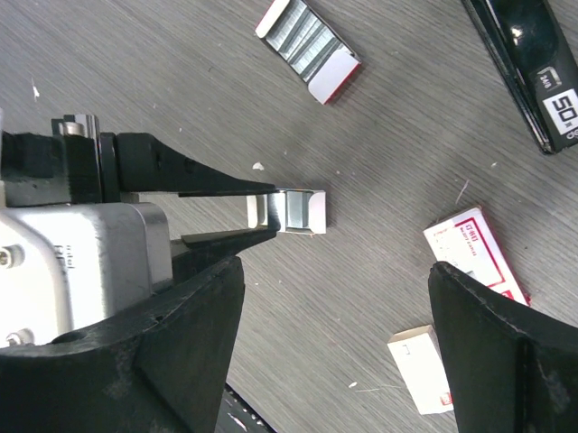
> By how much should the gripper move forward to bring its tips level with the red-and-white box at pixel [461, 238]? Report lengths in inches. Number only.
2.3
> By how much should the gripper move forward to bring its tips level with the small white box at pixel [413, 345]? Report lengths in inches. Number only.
0.8
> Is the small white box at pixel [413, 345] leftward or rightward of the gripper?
right
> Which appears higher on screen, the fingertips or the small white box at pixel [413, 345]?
the fingertips
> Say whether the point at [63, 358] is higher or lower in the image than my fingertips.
lower
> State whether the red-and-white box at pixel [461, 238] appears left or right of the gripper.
right
